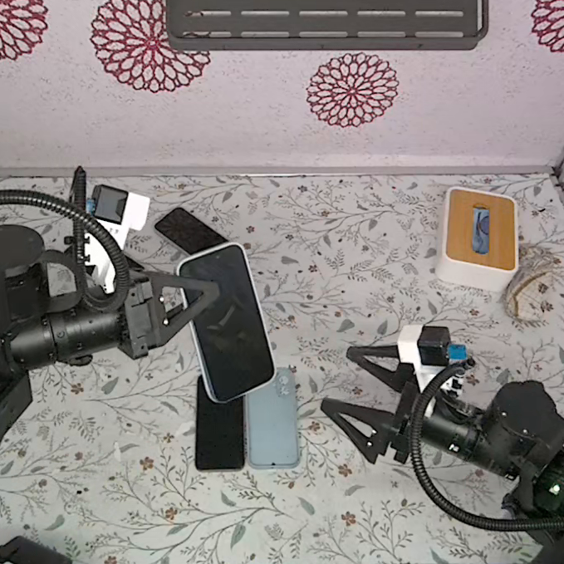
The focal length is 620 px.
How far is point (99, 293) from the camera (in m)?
0.53
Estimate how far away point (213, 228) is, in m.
1.14
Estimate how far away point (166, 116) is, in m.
1.18
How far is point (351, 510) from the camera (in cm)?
83.6
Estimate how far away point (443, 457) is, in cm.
88.6
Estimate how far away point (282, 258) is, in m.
1.11
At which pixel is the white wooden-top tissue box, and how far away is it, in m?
(481, 228), 1.105 m
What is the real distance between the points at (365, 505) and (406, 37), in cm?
68.7
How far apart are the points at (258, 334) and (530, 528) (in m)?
0.32
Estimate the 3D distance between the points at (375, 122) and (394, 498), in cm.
68.1
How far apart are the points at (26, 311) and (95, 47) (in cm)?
70.6
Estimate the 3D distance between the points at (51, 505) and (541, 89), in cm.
106.8
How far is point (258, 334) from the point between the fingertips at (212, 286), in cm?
7.3
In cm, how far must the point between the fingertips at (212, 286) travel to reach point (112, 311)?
10.7
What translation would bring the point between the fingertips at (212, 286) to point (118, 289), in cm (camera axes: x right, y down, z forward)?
-7.3, -0.5, -8.1
